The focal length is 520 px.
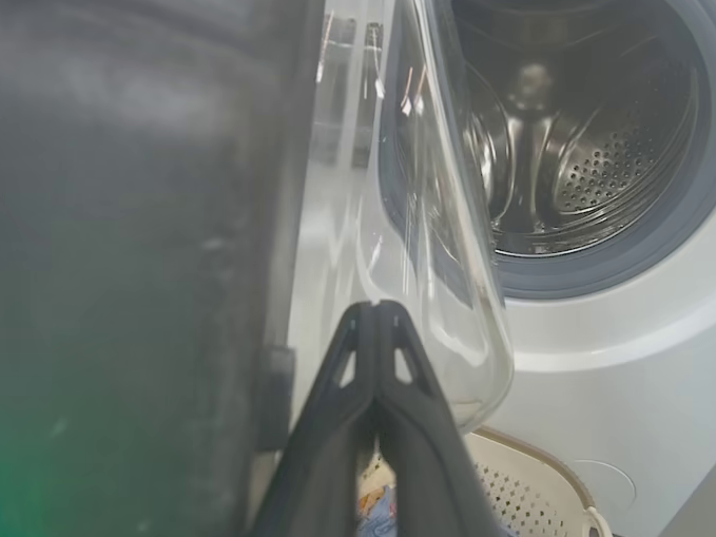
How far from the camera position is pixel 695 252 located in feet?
1.476

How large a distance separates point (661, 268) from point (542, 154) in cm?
15.1

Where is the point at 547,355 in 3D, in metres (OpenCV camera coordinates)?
(0.195, 0.089, 0.538)

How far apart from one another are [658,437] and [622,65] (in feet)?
1.228

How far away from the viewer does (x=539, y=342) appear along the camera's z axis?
538 mm

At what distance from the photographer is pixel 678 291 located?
1.538 ft

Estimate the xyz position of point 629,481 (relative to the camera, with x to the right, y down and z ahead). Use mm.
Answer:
(296, 233, 573)

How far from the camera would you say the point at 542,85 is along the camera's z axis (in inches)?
17.52

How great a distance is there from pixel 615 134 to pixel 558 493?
14.56 inches

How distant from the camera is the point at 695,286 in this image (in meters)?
0.462

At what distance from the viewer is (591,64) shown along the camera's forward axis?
0.420 m

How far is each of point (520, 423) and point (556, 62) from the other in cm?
37.4

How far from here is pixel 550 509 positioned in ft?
1.833

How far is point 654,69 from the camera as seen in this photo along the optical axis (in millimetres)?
400

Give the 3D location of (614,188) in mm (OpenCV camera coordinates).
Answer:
(234, -72, 462)

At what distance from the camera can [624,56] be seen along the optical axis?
0.405m

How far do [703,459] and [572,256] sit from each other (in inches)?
10.26

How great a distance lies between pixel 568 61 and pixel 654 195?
14.1 cm
